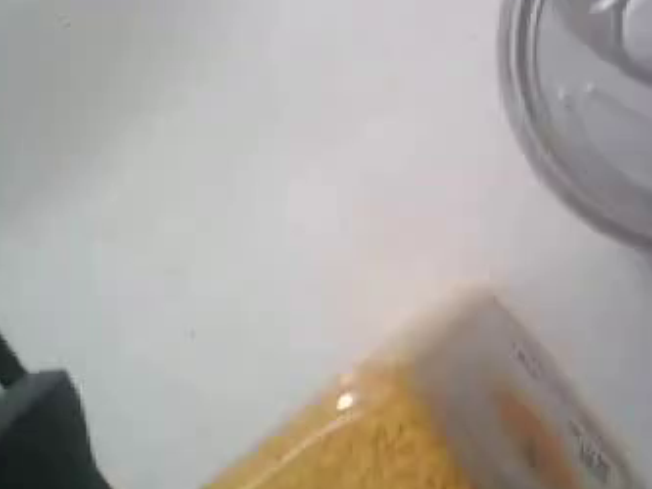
> Depth-wise, the point at x=394, y=437 or the point at x=431, y=104: which comes first? Answer in a sentence.
It looks like the point at x=394, y=437 is nearer.
> Depth-wise, the point at x=539, y=370 or the point at x=185, y=85: which comes first? Answer in a sentence.
It looks like the point at x=539, y=370 is nearer.
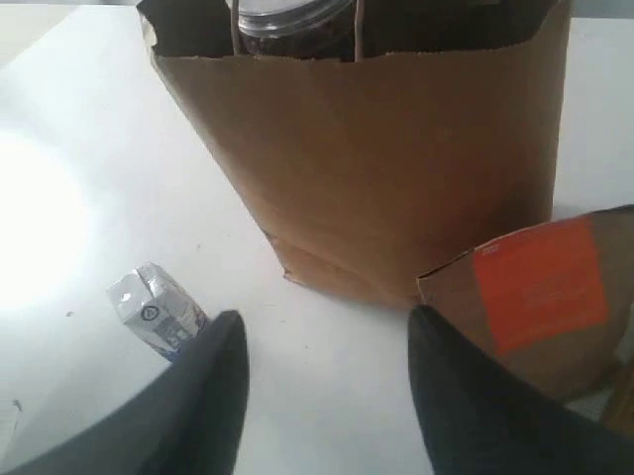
> Depth-wise, the point at x=319, y=419 or the point at x=630, y=97: which comes first? Answer in a sentence.
It looks like the point at x=319, y=419 is nearer.
> Depth-wise, the point at x=316, y=312 or the point at x=371, y=223: which comes first? Answer in a sentence.
It looks like the point at x=371, y=223 is nearer.
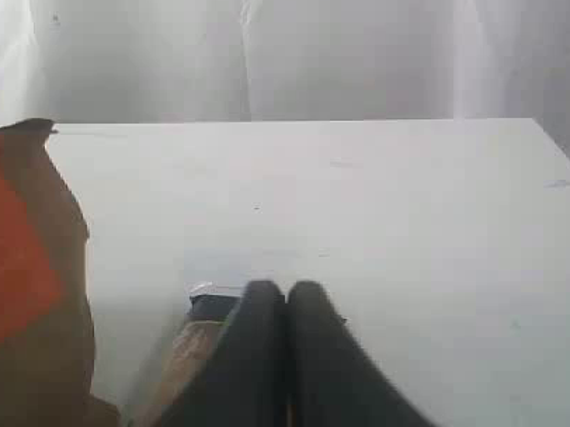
> Depth-wise, the point at x=326, y=270 or the point at x=235, y=110: which comes first? Answer in a sentence.
It looks like the point at x=326, y=270 is nearer.
> Depth-wise, the point at x=76, y=217 or the point at x=70, y=9: which comes first? Answer in a sentence.
It looks like the point at x=76, y=217 is nearer.
